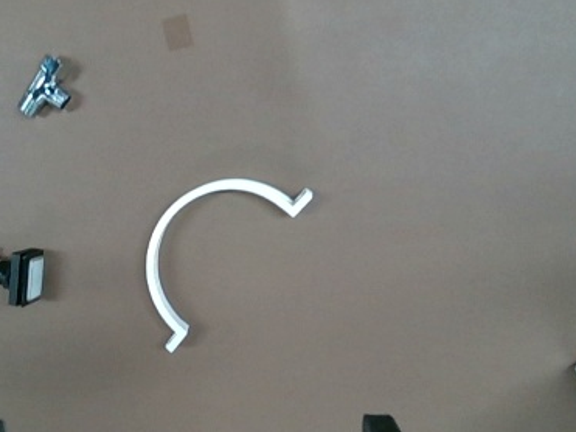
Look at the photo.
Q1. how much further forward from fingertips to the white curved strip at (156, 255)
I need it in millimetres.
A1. 399 mm

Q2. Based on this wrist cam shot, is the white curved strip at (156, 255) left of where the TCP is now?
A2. Yes

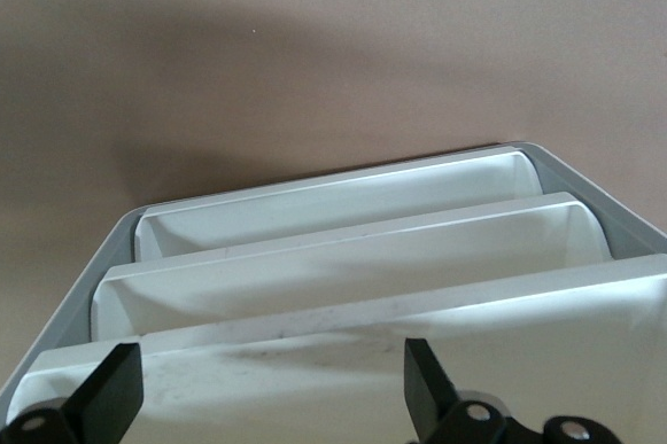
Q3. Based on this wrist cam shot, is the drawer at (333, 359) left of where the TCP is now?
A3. No

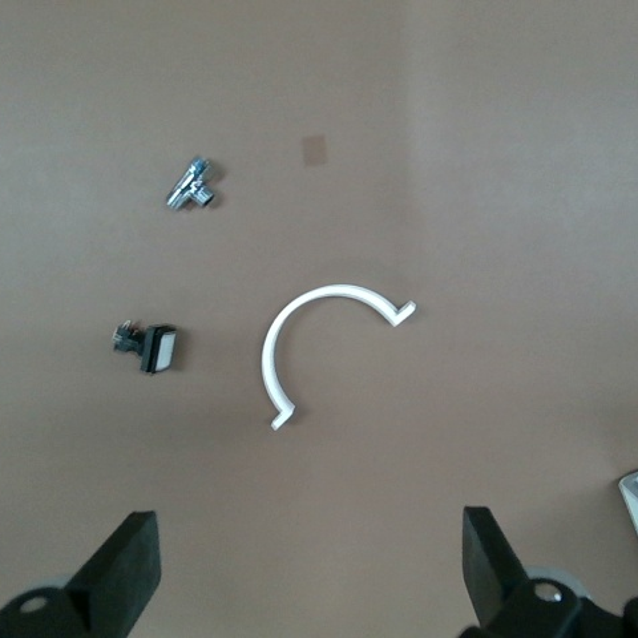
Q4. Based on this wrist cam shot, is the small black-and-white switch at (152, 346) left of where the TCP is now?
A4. Yes

